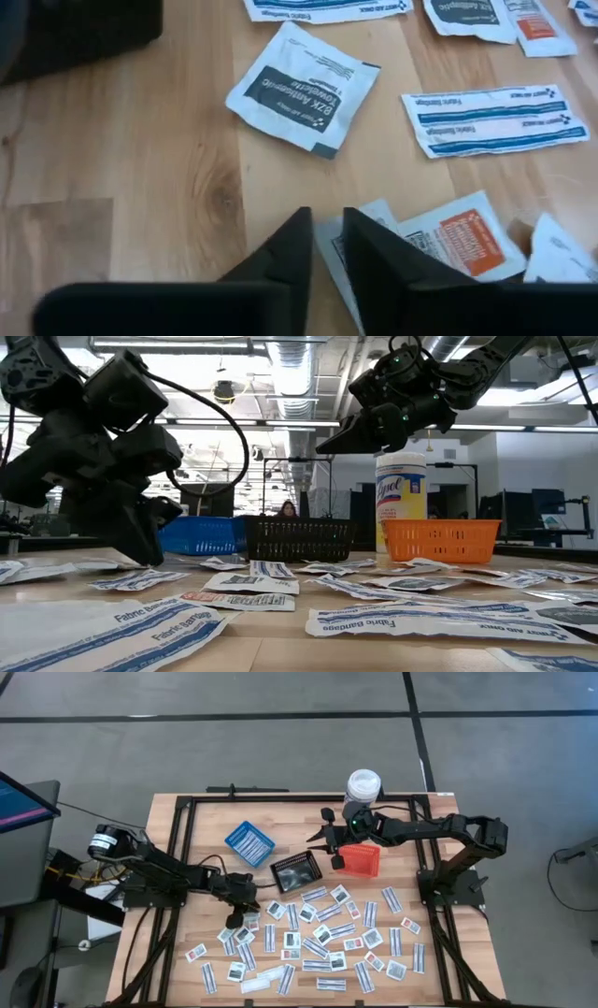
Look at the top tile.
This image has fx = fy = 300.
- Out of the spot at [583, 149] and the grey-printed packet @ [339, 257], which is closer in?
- Closer: the grey-printed packet @ [339, 257]
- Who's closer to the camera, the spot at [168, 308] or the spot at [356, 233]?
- Closer: the spot at [168, 308]
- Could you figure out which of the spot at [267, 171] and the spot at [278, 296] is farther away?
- That would be the spot at [267, 171].
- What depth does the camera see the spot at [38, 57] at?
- Roughly 10.3 cm.
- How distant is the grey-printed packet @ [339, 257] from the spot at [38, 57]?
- 12.6 cm or so.
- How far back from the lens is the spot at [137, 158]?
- I'd estimate 10.9 cm.
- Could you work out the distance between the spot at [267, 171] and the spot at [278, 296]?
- About 7.9 cm apart.
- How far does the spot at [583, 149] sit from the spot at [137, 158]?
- Just about 20.4 cm.
